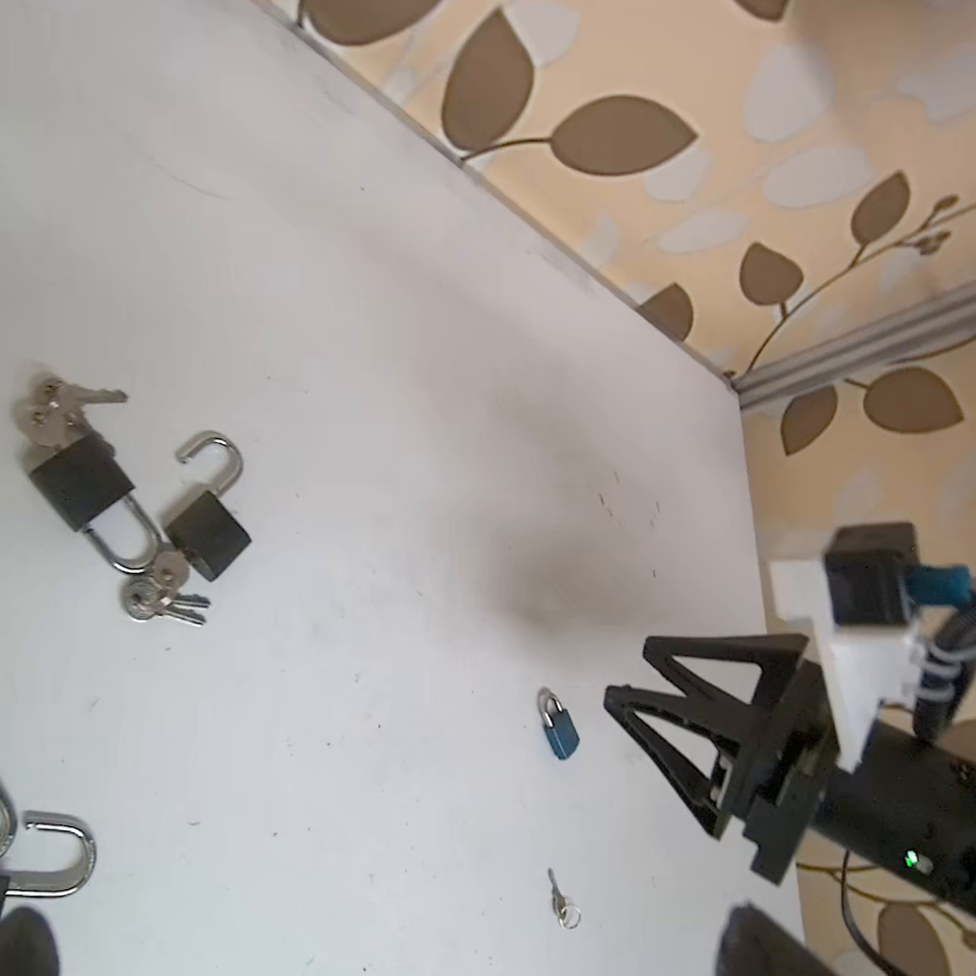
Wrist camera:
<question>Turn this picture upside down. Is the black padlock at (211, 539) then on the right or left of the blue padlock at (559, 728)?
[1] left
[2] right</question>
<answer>[2] right</answer>
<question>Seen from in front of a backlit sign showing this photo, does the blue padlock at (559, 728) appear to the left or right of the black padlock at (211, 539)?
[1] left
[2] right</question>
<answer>[2] right</answer>
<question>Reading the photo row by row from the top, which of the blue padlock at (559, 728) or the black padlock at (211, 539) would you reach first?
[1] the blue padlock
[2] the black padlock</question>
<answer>[2] the black padlock</answer>
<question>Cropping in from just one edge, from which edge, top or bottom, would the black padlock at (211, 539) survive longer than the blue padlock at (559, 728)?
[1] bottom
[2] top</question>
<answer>[1] bottom</answer>
